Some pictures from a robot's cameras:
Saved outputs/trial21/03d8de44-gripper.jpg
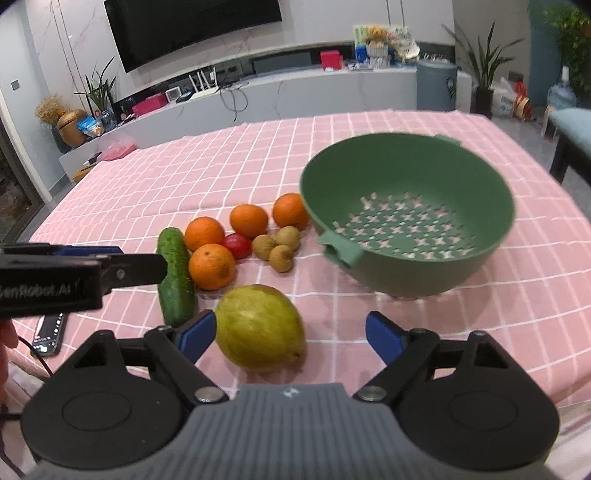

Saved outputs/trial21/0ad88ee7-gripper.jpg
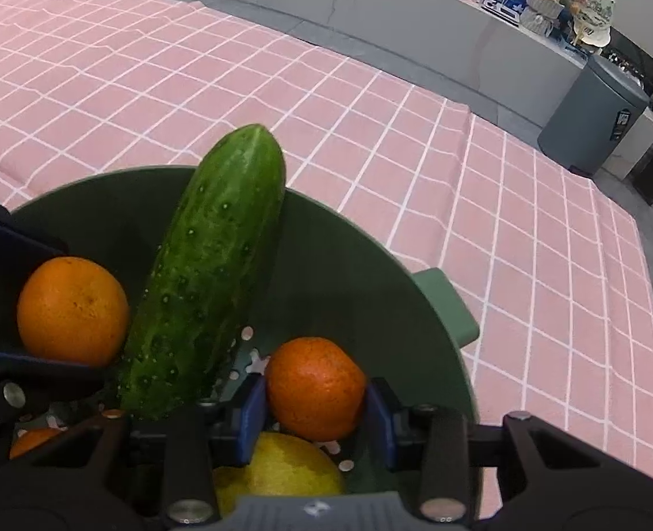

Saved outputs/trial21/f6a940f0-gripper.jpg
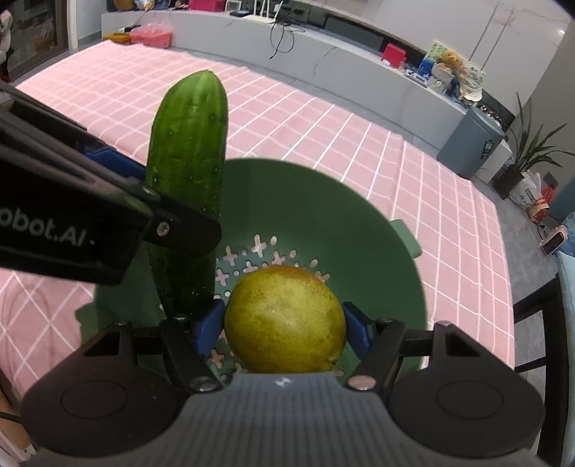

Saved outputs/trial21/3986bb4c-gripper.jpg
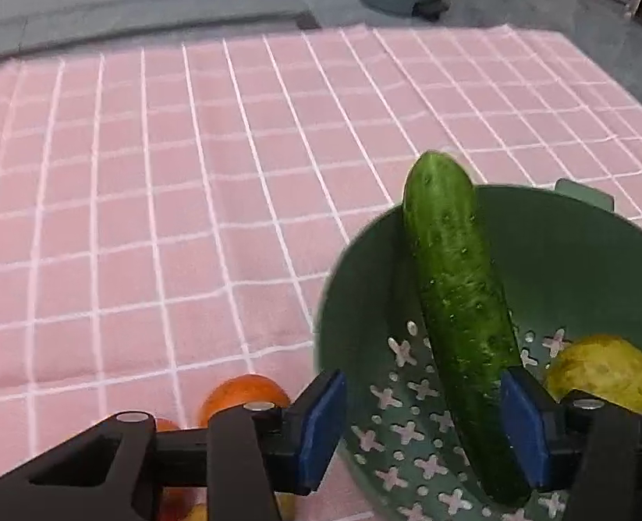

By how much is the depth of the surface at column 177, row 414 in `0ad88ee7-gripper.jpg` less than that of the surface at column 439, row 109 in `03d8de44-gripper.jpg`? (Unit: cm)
115.1 centimeters

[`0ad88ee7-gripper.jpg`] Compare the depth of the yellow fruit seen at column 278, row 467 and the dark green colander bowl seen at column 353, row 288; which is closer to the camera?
the yellow fruit

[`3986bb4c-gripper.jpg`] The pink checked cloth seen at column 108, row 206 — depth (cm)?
roughly 35.5 centimeters

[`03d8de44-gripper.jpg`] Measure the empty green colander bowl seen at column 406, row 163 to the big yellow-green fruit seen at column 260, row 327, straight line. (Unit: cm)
roughly 24.3 centimeters

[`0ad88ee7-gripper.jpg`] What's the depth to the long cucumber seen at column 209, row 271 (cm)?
roughly 13.4 centimeters

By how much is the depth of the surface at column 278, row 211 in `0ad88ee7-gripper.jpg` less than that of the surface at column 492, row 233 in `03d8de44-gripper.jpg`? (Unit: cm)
4.5 centimeters

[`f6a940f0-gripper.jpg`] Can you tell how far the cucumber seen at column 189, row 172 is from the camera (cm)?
roughly 10.3 centimeters

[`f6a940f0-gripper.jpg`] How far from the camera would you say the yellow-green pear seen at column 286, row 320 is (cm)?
roughly 10.6 centimeters

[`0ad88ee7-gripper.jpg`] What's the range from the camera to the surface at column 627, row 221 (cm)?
roughly 40.4 centimeters

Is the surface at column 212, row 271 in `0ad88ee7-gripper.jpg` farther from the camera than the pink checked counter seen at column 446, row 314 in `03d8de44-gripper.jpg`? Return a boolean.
false

